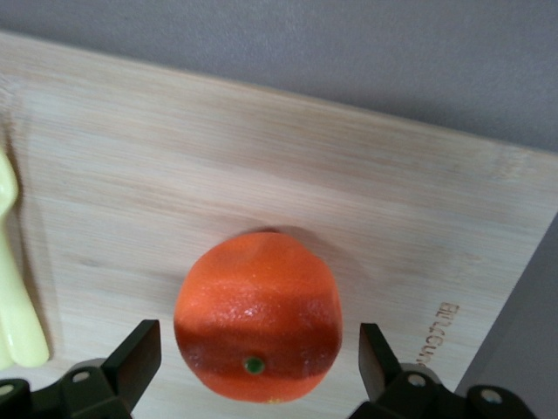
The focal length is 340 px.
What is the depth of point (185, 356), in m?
0.14
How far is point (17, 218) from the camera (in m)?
0.18
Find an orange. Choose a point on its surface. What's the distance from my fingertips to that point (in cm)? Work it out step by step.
Where the fingertips would meet: pixel (260, 341), depth ≈ 16.4 cm
Orange: pixel (258, 325), depth ≈ 12.7 cm
Ahead = object depth − fingertip depth = 12.7 − 16.4 = -3.7 cm
Right of the fingertips ≈ 0.2 cm
Down from the fingertips ≈ -2.0 cm
Total distance = √(ahead² + right² + down²) = √((-3.7)² + 0.2² + (-2.0)²) = 4.2 cm
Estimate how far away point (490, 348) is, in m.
0.20
